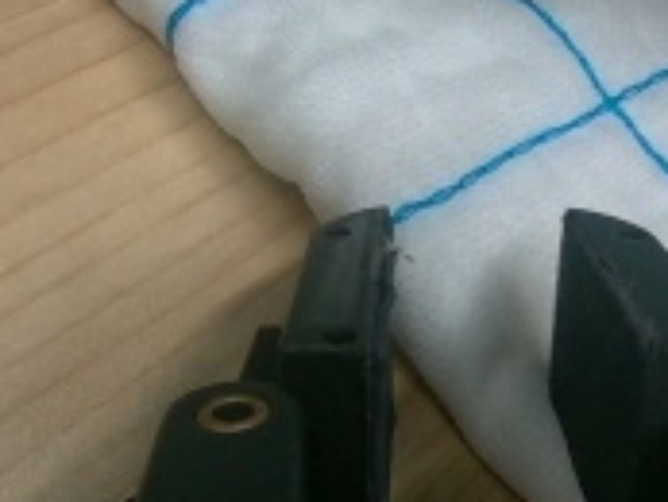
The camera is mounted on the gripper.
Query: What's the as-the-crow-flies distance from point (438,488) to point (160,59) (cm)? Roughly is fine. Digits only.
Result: 8
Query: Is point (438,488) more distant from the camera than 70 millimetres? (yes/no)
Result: yes
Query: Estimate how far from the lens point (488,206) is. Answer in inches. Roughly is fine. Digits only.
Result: 5
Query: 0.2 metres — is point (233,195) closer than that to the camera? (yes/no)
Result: yes
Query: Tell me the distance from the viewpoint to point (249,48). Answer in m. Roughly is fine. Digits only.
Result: 0.12
